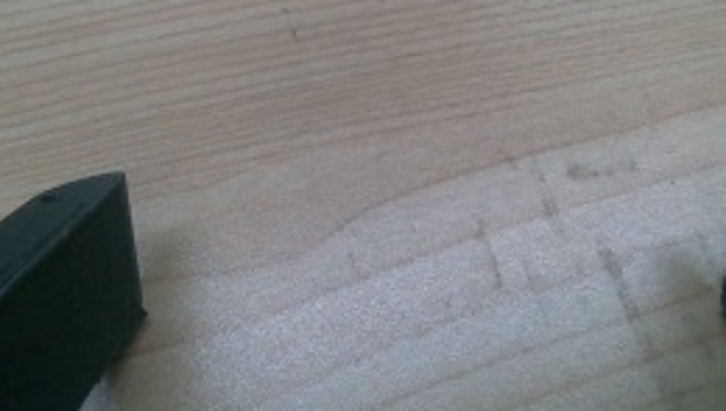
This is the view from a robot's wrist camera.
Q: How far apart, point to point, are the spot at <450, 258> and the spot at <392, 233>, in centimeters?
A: 1.1 cm.
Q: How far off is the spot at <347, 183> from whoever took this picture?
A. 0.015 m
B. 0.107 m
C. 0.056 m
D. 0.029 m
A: B
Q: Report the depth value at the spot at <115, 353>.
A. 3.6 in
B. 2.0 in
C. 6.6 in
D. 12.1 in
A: A
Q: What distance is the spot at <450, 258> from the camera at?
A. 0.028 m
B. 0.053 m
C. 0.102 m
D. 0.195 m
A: C
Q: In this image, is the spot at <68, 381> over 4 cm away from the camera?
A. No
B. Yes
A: B
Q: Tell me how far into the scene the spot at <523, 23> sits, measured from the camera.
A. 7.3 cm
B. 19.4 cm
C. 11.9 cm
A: C
